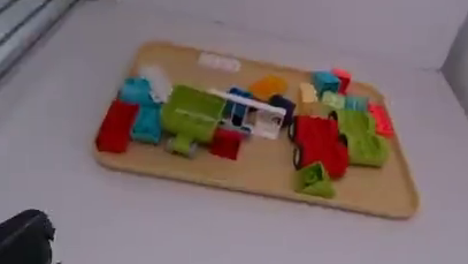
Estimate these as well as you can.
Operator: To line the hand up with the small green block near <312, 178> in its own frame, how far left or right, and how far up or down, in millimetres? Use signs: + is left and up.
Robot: -49, -258
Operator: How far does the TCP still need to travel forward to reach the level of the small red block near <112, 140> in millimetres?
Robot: 332
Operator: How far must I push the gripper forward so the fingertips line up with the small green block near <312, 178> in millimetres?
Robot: 330
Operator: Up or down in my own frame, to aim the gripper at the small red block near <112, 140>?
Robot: down
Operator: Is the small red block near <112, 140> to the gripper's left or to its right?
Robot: left
